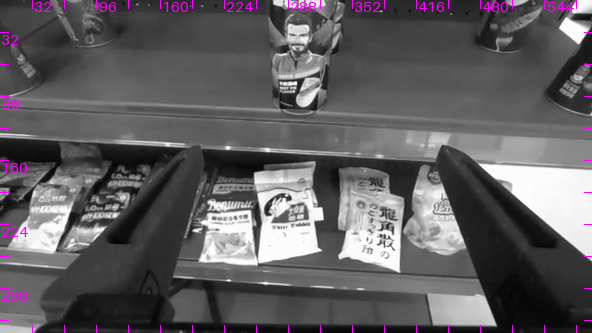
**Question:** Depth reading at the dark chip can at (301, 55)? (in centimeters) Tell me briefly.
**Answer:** Looks like 29.7 centimetres.

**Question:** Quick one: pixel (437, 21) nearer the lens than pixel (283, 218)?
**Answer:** Yep.

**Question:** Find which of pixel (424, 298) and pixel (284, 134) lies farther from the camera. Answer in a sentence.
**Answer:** I'd go with pixel (424, 298).

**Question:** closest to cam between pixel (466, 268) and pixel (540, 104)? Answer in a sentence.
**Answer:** It's pixel (540, 104).

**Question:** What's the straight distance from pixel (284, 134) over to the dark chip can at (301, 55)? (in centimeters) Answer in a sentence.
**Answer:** I get 9.2 centimetres.

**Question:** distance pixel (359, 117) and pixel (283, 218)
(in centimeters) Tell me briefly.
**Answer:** approx 40.8 centimetres

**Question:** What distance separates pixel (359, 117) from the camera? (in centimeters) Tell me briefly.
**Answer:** Around 34.9 centimetres.

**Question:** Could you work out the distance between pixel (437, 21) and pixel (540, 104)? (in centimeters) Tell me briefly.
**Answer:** Looks like 26.4 centimetres.

